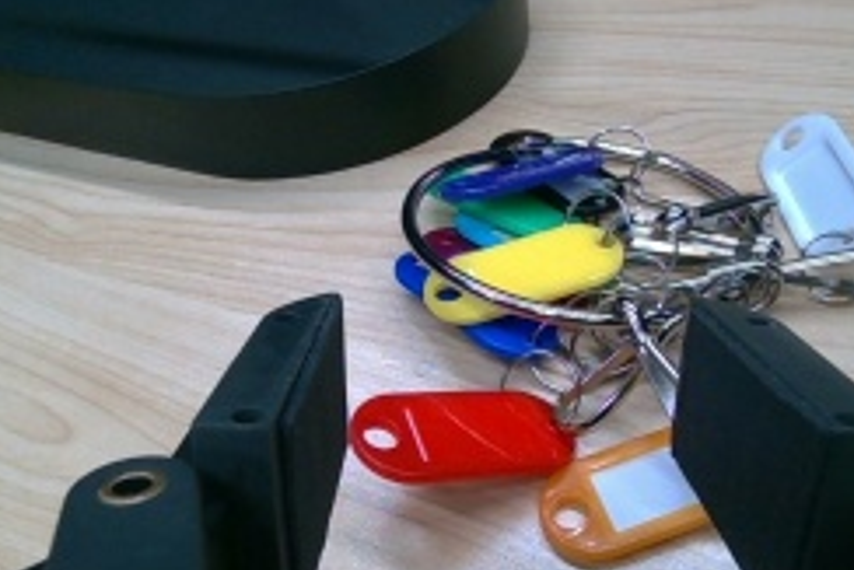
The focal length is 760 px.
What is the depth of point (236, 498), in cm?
7.3
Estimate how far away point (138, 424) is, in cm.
18.0
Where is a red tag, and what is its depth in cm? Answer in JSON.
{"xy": [432, 438], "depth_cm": 14.5}
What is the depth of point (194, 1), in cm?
32.8
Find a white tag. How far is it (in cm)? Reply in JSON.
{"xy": [813, 173], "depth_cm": 19.1}
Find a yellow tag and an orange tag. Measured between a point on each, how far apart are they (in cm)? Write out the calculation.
Yellow tag: at (558, 264), depth ≈ 17.7 cm
Orange tag: at (617, 505), depth ≈ 14.6 cm
Gap in the image plane ≈ 5.0 cm
Depth gap = 17.7 - 14.6 = 3.1 cm
Distance = sqrt(gap in the image plane^2 + depth gap^2) = sqrt(5.0^2 + 3.1^2) = 5.9 cm
